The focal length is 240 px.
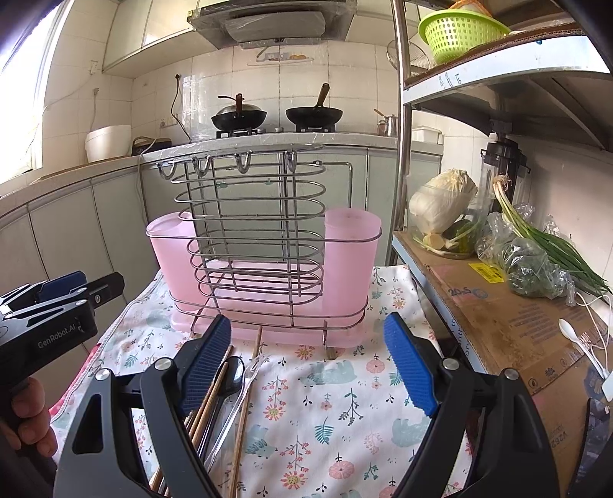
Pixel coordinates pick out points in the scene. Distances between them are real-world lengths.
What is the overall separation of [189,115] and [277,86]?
2.236 ft

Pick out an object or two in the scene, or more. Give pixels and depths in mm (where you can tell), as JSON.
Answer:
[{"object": "glass bowl", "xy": [444, 207]}, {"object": "pink plastic utensil holder", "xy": [353, 261], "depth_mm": 228}, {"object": "cardboard-covered shelf", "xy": [509, 318]}, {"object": "floral cloth", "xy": [337, 413], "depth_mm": 209}, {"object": "white plastic spoon", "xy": [566, 329]}, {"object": "green basket", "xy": [459, 30]}]

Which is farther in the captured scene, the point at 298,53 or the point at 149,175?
the point at 298,53

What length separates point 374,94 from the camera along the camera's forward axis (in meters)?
1.304

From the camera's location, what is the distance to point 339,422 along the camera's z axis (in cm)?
19.8

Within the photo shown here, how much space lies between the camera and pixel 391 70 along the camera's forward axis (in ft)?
3.982

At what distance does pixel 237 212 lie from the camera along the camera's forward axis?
1104 mm

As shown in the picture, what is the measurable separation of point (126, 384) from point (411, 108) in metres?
0.689

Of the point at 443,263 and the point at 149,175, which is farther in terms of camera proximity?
the point at 149,175

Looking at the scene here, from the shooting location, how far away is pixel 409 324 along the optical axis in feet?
1.024

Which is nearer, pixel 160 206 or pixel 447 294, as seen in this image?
pixel 447 294

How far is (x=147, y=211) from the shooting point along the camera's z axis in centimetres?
109.4

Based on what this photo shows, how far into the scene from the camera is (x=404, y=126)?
511 mm

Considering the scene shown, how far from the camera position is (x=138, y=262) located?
1.046 m

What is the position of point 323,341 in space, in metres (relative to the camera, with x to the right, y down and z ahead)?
(0.019, 0.104, 0.266)

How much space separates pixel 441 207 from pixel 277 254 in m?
0.885

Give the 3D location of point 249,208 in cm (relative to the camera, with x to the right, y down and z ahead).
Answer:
(-27.8, -21.6, 109.5)

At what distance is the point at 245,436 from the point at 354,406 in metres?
0.121
